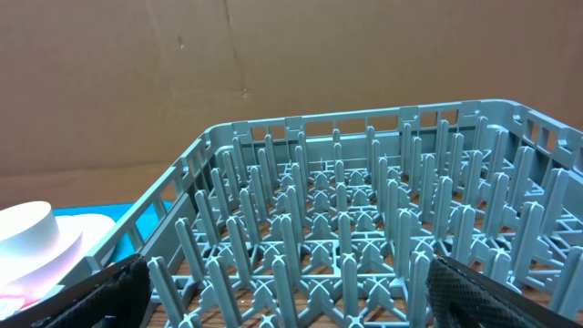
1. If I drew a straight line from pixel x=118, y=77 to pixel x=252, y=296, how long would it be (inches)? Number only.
20.5
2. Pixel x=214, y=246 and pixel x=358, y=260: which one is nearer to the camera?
pixel x=358, y=260
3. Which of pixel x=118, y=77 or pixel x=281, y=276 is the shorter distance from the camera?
pixel x=281, y=276
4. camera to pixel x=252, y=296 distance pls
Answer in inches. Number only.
12.0
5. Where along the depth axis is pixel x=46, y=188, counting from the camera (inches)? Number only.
24.9
